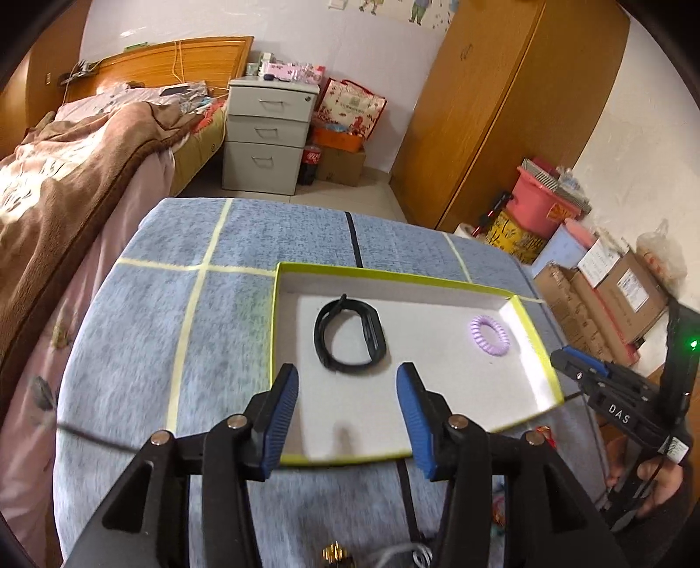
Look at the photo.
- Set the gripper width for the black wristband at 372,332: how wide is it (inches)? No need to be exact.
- 2 inches.
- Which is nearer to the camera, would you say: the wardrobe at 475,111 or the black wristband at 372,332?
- The black wristband.
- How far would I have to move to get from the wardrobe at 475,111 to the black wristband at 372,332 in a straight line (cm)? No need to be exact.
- 109 centimetres.
